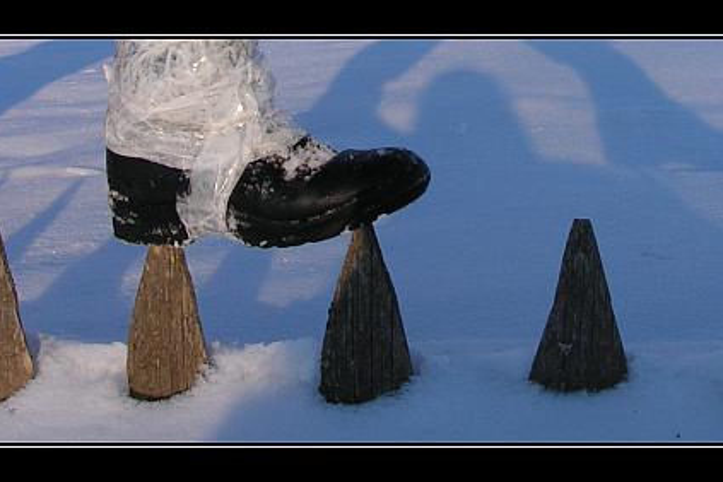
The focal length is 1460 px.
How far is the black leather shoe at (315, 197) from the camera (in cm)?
262.9
